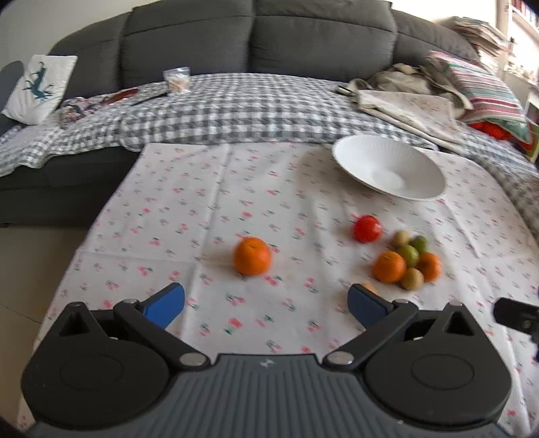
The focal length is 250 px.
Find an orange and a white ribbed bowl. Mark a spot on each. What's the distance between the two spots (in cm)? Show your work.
Orange: pixel (251, 253), depth ≈ 26.3 cm
White ribbed bowl: pixel (390, 166), depth ≈ 44.1 cm
Difference in the image plane ≈ 29.7 cm
Depth difference = 44.1 - 26.3 = 17.8 cm
Straight-line distance = sqrt(difference in the image plane^2 + depth difference^2) = sqrt(29.7^2 + 17.8^2) = 34.6 cm
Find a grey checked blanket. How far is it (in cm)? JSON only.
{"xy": [225, 107], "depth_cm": 50.4}
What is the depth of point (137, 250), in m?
0.30
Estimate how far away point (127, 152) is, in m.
0.50
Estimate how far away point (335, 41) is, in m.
0.76
